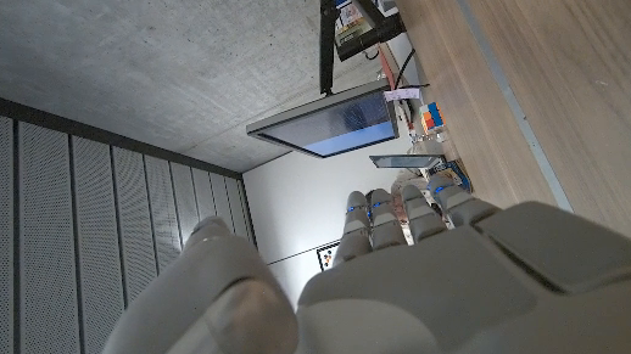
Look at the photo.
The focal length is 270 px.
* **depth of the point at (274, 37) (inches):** 50.8
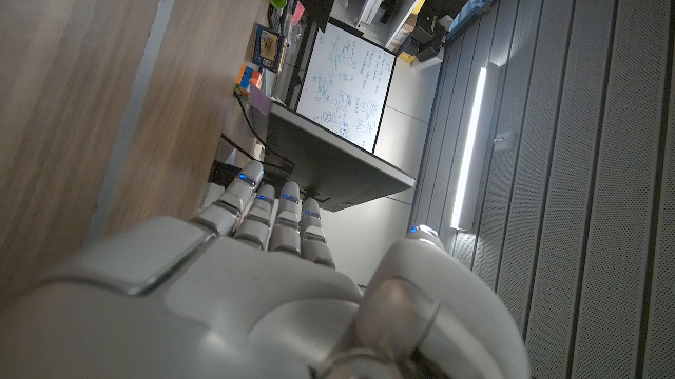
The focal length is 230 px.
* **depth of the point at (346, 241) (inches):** 89.6
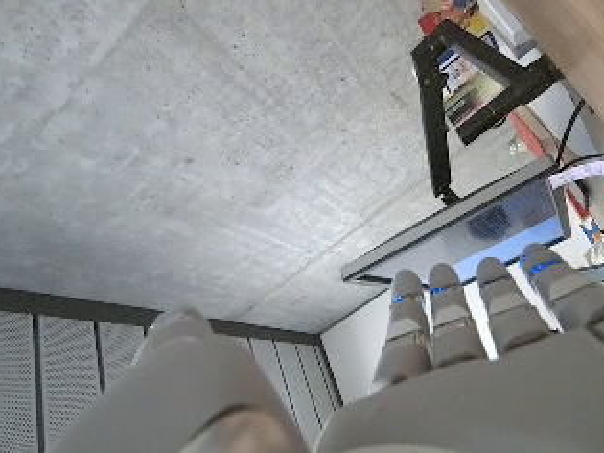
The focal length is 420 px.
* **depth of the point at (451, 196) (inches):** 36.5
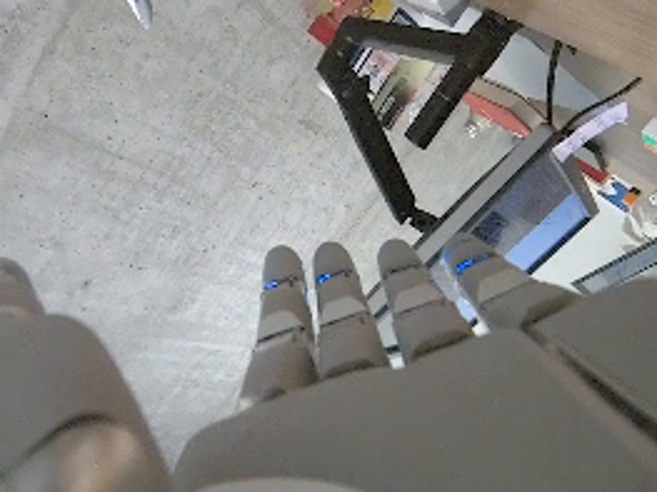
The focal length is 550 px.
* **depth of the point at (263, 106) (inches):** 50.5
